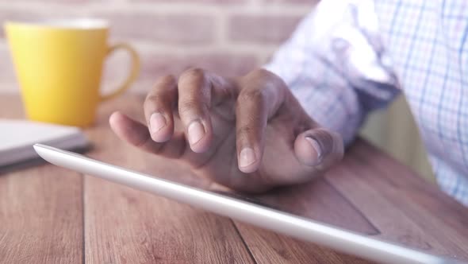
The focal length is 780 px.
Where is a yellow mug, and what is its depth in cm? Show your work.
Position in the image: (63, 68)
Edges: (5, 30), (112, 97)
Apparent size = sqrt((112 - 5)^2 + (97 - 30)^2) = 126 px
True size ≈ 10.3 cm
Depth = focal length * true size / apparent size = 780 * 10.3 / 126 = 63.8 cm
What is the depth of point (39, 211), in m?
0.474
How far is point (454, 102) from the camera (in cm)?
55.8
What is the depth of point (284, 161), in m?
0.510
